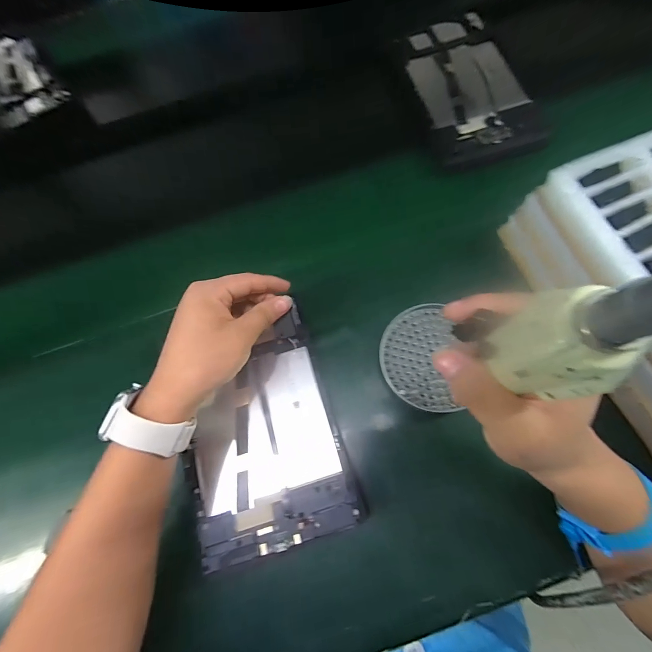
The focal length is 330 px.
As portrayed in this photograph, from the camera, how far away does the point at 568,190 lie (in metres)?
0.293

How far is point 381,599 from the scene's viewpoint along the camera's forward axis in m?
0.291

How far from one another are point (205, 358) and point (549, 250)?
1.132 feet

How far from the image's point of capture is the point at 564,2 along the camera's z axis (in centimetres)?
54.1

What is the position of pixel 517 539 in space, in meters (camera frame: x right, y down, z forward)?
(0.176, 0.197, 0.288)

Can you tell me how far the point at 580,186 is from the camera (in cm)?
28.2

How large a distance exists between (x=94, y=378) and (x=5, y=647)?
328 millimetres

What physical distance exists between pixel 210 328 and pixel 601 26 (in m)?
0.731

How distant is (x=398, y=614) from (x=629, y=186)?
1.332ft

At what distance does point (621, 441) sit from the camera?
0.324 m

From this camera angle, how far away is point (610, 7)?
19.22 inches

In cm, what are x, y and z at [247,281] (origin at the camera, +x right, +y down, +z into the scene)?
(-7.0, -3.9, 29.5)

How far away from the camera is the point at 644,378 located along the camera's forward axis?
10.79 inches

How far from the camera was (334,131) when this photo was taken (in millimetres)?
649

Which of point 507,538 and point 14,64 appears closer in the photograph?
point 507,538

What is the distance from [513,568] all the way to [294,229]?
2.119 feet

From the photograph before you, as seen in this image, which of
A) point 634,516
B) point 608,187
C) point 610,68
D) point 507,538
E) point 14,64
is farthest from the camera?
point 14,64

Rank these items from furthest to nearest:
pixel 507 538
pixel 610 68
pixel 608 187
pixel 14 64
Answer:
pixel 14 64 > pixel 610 68 > pixel 507 538 > pixel 608 187

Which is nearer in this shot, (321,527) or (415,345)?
(321,527)

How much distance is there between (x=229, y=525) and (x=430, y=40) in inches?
26.14

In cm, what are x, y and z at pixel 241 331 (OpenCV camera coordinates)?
(-7.4, 0.5, 28.8)

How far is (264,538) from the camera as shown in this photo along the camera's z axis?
289 millimetres
